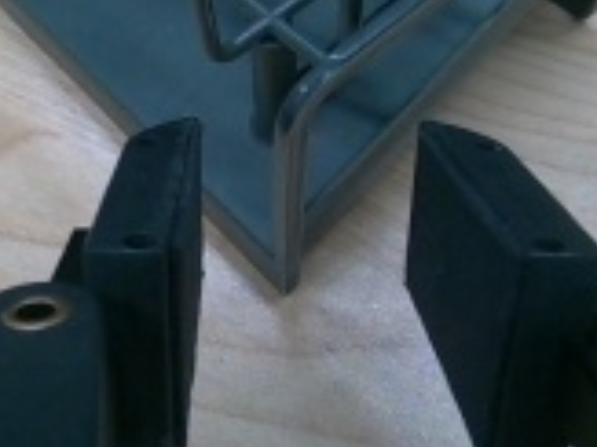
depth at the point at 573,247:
7.6 centimetres
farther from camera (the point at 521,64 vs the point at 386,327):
the point at 521,64
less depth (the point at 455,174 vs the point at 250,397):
the point at 455,174
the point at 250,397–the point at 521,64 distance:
9.2 centimetres
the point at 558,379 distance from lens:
8.1 centimetres
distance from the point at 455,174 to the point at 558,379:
2.4 centimetres
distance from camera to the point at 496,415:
8.3 centimetres
